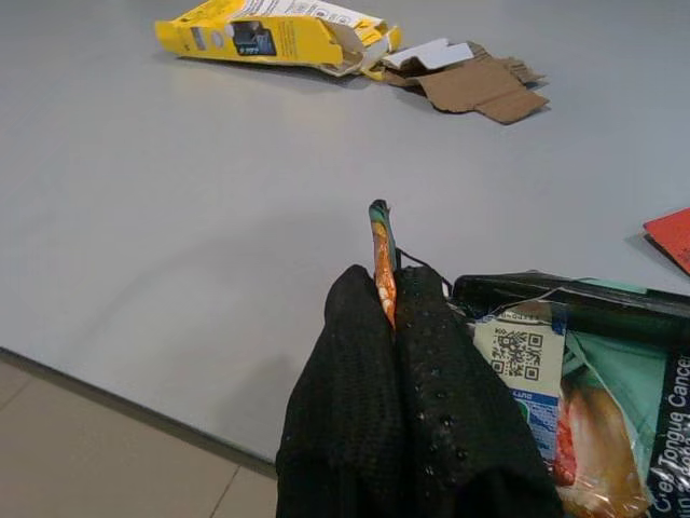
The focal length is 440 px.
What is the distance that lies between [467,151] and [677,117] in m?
0.143

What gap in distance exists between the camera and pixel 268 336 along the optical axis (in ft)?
0.556

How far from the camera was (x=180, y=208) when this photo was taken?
0.234 metres

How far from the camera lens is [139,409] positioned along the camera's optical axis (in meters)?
0.153

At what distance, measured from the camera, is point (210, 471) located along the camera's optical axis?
13.7 cm

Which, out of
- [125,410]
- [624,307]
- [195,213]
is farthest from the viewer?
[195,213]

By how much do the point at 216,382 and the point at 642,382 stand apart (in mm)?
129

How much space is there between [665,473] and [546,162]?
197mm

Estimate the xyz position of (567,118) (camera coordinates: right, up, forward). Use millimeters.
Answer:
(148, 92, 280)

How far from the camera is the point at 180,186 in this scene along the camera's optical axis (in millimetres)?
250

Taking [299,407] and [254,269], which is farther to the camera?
[254,269]

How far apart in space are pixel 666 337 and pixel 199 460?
134mm

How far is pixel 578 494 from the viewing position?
83 millimetres

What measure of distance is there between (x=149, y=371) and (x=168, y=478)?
41mm

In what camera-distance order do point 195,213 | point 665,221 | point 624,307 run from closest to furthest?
point 624,307
point 665,221
point 195,213

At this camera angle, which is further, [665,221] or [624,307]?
[665,221]

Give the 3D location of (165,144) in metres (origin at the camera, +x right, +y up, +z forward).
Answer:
(-0.118, 0.077, 0.290)

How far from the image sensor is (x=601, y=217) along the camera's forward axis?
0.680 ft

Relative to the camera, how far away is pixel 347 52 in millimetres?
323

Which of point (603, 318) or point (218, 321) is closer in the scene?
point (603, 318)

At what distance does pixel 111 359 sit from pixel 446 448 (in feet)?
0.497

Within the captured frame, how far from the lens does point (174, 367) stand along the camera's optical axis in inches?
6.37

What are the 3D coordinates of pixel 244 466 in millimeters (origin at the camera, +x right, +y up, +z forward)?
(-31, -66, 137)
